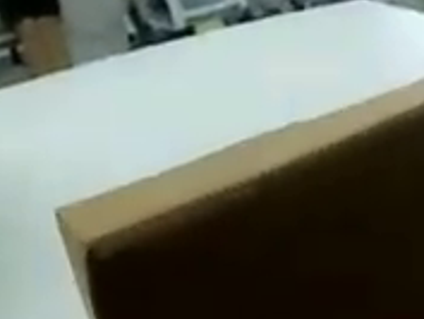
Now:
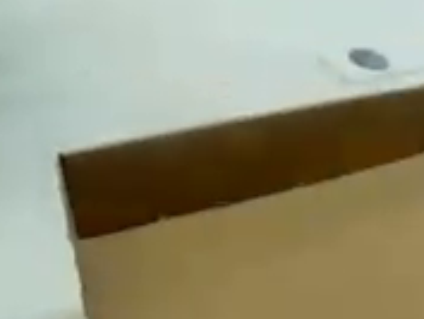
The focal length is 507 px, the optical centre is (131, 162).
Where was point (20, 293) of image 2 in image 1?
out of view
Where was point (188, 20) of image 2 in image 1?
[147, 169]
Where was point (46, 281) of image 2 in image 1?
out of view
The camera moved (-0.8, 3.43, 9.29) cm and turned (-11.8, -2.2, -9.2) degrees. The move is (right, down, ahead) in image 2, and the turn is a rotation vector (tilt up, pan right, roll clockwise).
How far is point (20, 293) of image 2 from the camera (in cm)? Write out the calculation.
In image 1: out of view, so can't triangulate
Estimated depth ≈ 25.8 cm
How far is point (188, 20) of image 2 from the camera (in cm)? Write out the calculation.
In image 1: (147, 169)
Lens distortion: too large to triangulate
Estimated depth ≈ 50.1 cm
